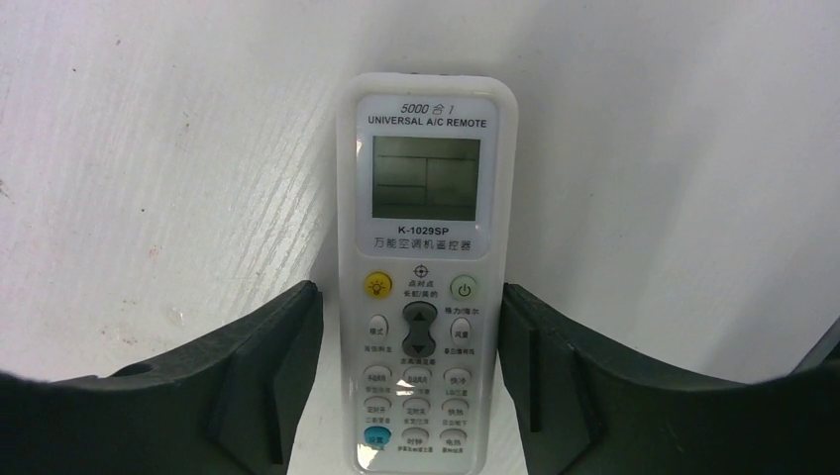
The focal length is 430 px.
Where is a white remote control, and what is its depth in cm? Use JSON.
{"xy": [427, 126], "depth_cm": 11.3}
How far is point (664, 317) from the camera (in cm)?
15.3
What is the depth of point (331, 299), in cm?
15.1
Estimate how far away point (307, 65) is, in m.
0.131
